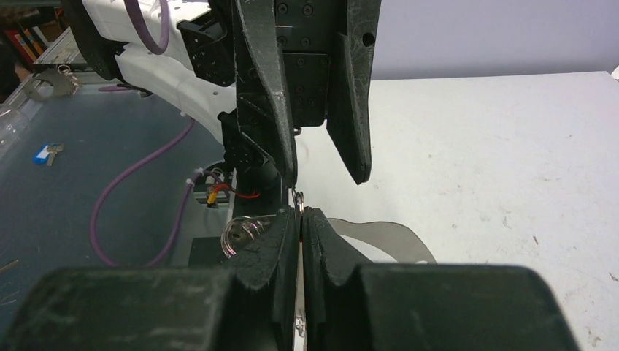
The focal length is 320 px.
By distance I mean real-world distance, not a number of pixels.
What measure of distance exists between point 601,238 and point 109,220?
2.337ft

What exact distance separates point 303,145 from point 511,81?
0.486 m

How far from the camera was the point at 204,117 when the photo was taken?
16.50 inches

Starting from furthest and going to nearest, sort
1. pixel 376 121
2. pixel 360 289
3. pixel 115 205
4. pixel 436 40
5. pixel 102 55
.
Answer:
pixel 436 40 → pixel 376 121 → pixel 115 205 → pixel 102 55 → pixel 360 289

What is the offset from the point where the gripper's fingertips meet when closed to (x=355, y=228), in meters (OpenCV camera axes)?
(0.073, 0.059, 0.312)

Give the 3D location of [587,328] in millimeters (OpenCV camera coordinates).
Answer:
(330, 180, 369)

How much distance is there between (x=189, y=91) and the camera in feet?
1.356

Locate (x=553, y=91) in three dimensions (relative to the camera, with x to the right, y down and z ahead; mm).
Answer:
(517, -176, 656)

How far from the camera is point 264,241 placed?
0.099 meters

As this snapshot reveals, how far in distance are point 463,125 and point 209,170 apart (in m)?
0.469

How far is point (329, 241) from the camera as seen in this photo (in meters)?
0.100

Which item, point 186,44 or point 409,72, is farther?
point 409,72

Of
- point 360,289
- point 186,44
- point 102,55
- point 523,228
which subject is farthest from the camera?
point 523,228

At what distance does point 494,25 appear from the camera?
2.047 feet

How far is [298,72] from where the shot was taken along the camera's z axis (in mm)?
203

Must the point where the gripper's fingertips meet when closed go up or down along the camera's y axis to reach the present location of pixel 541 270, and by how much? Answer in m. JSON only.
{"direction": "down", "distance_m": 0.107}

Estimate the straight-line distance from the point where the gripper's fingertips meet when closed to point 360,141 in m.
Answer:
0.047

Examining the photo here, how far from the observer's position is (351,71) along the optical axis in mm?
169

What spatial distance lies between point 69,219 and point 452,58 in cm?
77.0

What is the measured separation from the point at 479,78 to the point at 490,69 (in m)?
0.042

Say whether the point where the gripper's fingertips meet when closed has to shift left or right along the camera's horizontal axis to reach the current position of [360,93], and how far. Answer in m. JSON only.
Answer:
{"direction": "right", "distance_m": 0.031}

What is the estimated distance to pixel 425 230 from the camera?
452 mm

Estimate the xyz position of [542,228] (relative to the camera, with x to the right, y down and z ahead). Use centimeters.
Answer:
(33.9, 7.7, 45.1)

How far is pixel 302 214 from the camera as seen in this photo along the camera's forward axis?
0.140 m

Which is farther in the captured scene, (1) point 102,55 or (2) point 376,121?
(2) point 376,121

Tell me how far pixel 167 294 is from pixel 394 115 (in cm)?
62.1

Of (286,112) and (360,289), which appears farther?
(286,112)
